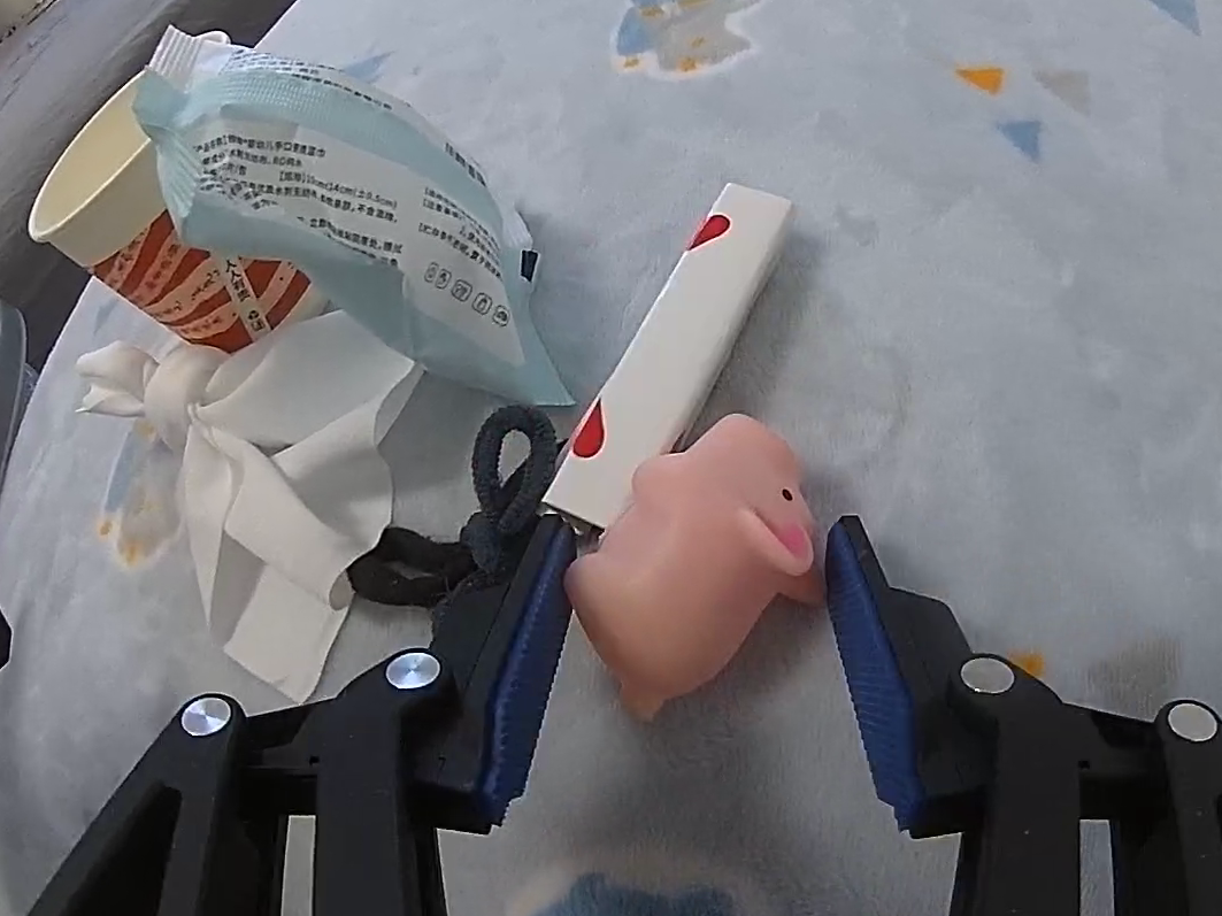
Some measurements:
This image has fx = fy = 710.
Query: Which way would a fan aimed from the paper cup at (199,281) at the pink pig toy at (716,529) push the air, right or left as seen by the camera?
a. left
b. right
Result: b. right
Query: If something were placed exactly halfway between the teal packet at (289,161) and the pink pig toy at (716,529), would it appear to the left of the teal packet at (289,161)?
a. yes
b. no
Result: b. no
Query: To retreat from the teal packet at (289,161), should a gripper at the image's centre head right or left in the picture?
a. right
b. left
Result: a. right
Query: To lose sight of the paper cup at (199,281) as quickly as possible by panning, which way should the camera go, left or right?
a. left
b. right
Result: b. right
